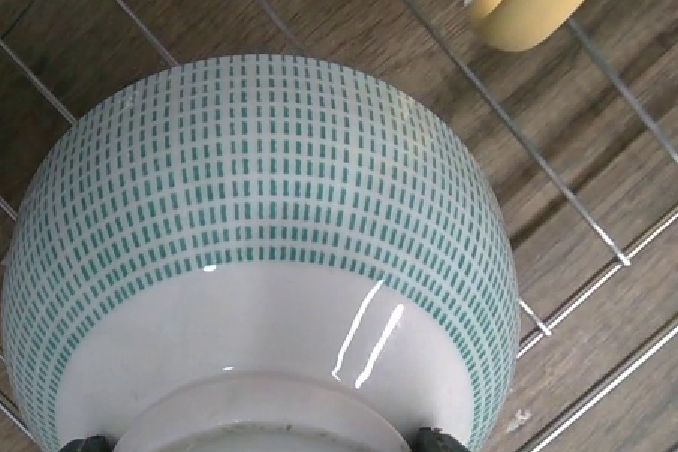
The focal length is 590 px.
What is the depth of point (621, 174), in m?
0.19
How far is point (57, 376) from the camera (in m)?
0.10
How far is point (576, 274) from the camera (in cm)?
19.5
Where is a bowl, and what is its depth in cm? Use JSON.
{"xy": [261, 279], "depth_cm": 8.3}
